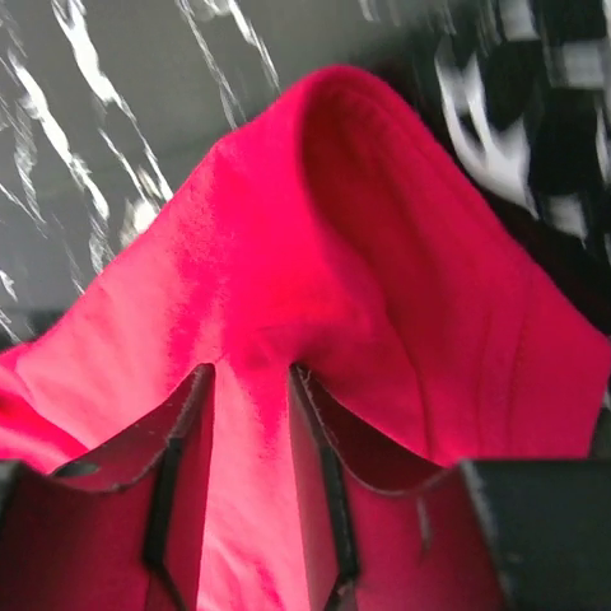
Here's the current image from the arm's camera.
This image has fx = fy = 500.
The lateral correction needed for the red cloth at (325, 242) is to the right.
The approach-axis offset between the TCP and the red cloth is 0.7 cm.
